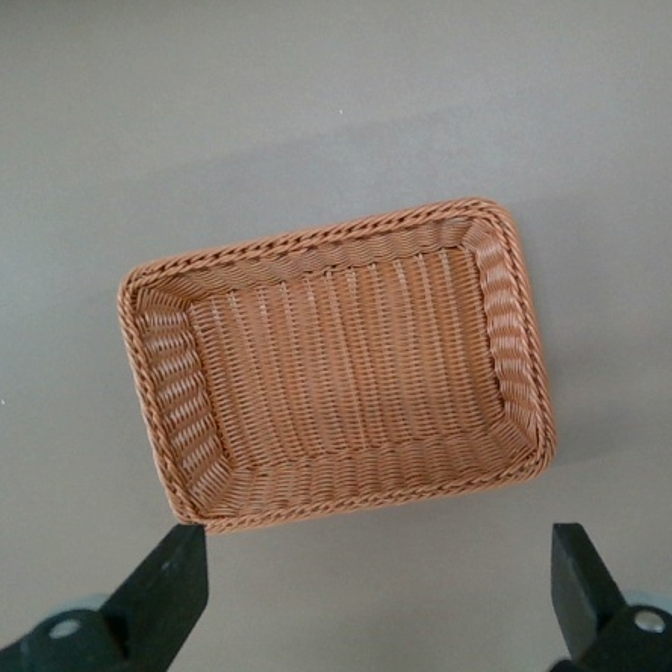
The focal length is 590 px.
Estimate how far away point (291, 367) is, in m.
0.550
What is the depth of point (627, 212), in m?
0.531
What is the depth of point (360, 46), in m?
0.524
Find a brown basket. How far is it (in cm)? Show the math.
Pixel: (341, 368)
Edges: (143, 410), (536, 330)
Size in the image = sqrt((536 - 143)**2 + (410 - 330)**2) = 401 px
Actual size ~ 33.9 cm
Distance from the camera = focal length * actual size / size in the image = 590 * 33.9 / 401 = 49.9 cm
